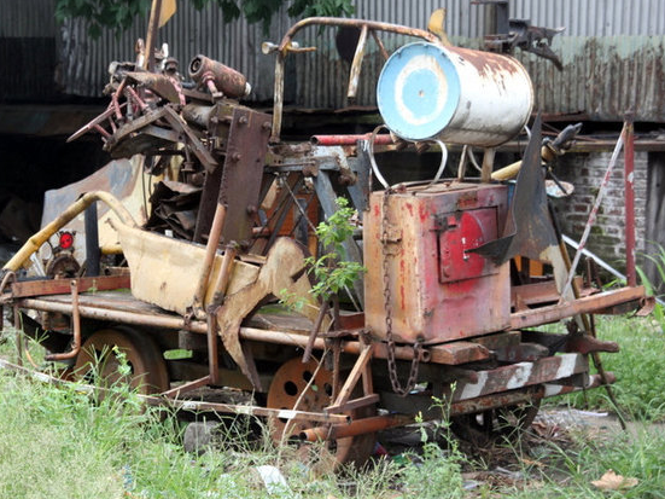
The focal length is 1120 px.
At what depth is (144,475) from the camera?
18.2 feet

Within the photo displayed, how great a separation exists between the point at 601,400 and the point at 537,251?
2216mm

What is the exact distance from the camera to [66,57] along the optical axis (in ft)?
46.3

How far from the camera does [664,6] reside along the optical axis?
9920 mm

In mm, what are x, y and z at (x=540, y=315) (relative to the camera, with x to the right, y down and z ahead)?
(1145, 366, 6163)

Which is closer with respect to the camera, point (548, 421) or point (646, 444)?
point (646, 444)

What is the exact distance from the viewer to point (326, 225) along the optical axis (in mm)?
5887

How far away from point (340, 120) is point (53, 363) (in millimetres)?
5731

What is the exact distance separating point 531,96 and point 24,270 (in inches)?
159

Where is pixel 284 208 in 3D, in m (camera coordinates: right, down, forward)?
(-0.30, -0.26, 7.01)

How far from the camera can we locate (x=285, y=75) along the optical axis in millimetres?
12506

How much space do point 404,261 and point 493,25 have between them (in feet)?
19.1

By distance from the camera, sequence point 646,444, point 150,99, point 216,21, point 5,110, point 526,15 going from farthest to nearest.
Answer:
point 5,110 > point 216,21 > point 526,15 > point 150,99 > point 646,444

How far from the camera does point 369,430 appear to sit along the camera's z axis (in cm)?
599

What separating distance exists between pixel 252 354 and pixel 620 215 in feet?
18.1

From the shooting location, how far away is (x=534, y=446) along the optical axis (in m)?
6.97

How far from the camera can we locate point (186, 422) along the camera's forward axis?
23.3 ft

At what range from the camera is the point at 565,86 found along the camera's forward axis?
10679mm

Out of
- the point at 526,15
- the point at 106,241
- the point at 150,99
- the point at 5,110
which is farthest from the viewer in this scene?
the point at 5,110

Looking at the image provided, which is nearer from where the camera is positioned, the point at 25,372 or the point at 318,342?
the point at 318,342

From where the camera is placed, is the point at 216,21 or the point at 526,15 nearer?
the point at 526,15

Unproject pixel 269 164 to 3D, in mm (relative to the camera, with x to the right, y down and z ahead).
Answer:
(-375, -504, 6658)

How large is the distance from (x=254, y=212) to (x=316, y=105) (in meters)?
5.90
